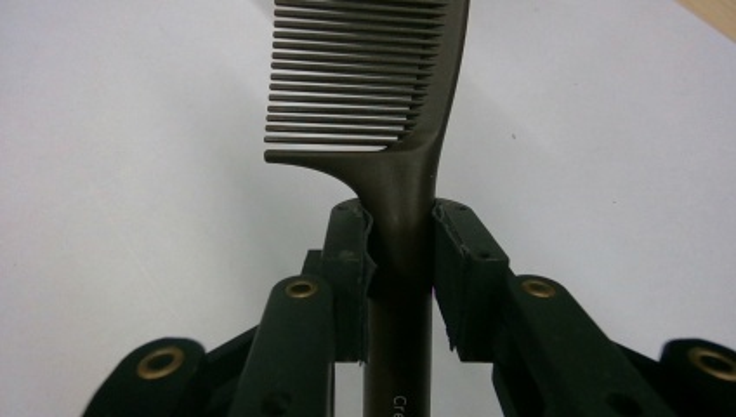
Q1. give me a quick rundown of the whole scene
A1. A black two-fingered gripper is holding a dark comb by its handle, with the teeth pointing left. Behind it is a plain whitish surface, with a bit of tan showing in the top right corner.

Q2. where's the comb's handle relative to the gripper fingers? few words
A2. between the two fingers

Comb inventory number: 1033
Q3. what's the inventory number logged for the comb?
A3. The comb's inventory number is 1033.

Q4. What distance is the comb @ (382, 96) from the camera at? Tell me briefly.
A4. Relative to the camera, the comb @ (382, 96) sits at a depth of 95 mm.

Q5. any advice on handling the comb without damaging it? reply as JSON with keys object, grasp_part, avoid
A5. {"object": "comb", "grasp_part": "handle", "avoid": "pressing on or bending the thin teeth"}

